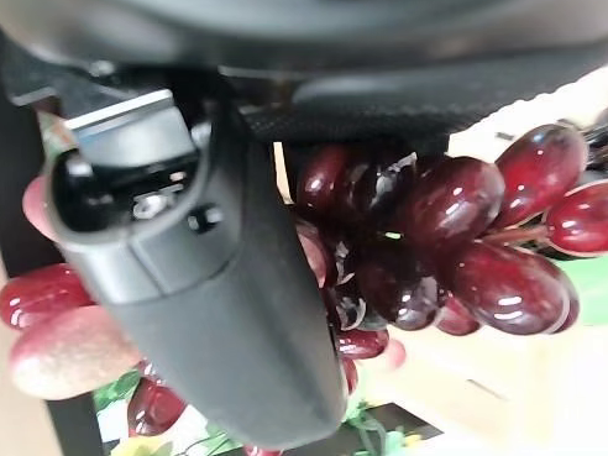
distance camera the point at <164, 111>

Approximately 5.2 centimetres.

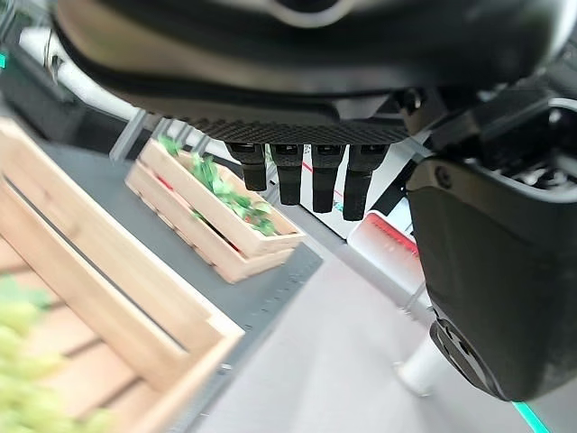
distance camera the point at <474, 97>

Approximately 5.2 centimetres.

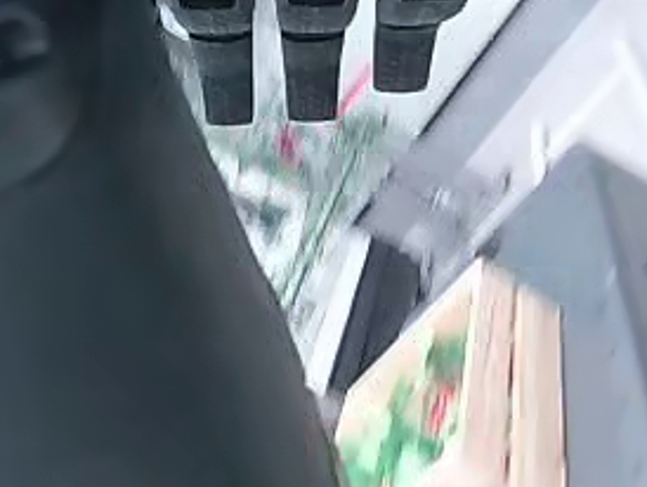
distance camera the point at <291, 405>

Approximately 7.9 centimetres.

